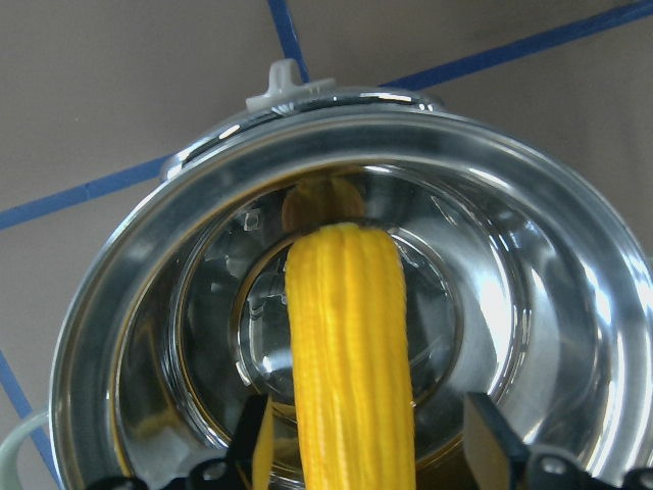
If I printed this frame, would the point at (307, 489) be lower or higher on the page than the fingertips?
In the frame, the point at (307, 489) appears lower than the fingertips.
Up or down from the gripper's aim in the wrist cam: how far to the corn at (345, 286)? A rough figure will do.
4 cm up relative to the gripper axis.
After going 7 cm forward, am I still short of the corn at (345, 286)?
no
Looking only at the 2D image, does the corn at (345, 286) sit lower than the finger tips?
No.
